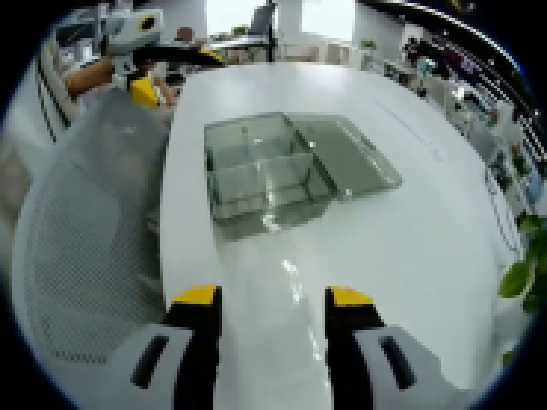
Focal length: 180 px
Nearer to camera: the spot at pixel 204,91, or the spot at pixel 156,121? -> the spot at pixel 156,121
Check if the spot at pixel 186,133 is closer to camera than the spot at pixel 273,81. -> yes
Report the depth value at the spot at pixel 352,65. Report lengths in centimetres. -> ~248 cm
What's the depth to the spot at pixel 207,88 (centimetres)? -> ~43 cm
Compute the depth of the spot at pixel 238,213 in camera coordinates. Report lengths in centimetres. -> ~20 cm
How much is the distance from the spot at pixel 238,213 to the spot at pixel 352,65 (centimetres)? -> ~399 cm
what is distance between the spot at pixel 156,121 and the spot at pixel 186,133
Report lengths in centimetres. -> ~8 cm
